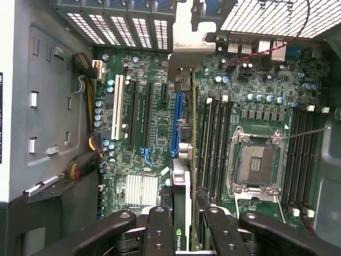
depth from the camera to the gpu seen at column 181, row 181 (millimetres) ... 135
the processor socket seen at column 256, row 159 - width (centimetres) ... 7.8
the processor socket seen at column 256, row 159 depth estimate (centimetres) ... 29.6
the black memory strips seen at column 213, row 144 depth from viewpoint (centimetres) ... 29.3
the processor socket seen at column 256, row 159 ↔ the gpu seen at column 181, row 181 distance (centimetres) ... 19.8
